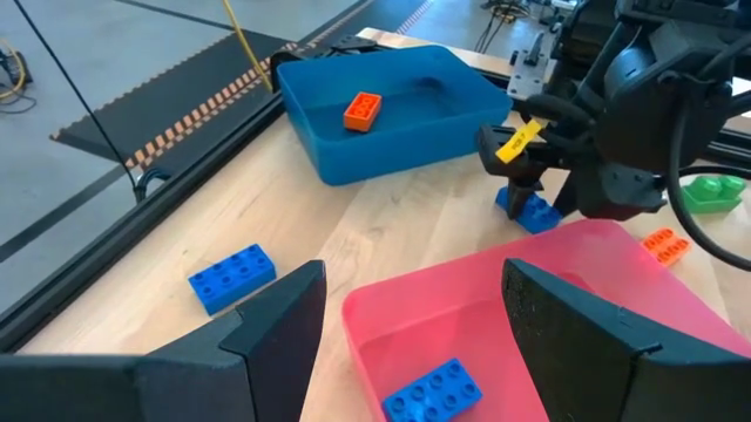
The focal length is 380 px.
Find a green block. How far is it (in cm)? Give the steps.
Location: (712, 192)
Edge pixels: (713, 177), (713, 212)
Size in pixels = 212 - 177 = 35 px
Actual size ~ 4.2 cm
Distance = focal length * actual size / size in pixels = 380 * 4.2 / 35 = 45.6 cm
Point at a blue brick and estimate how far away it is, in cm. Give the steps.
Location: (236, 276)
Edge pixels: (198, 296), (269, 260)
Size in pixels = sqrt((269 - 198)**2 + (296 - 260)**2) = 80 px
Actual size ~ 6.2 cm
Distance = focal length * actual size / size in pixels = 380 * 6.2 / 80 = 29.4 cm
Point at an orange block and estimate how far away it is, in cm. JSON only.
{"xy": [360, 113], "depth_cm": 49.4}
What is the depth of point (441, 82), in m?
0.575
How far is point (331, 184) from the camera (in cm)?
42.7
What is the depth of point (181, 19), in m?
2.777
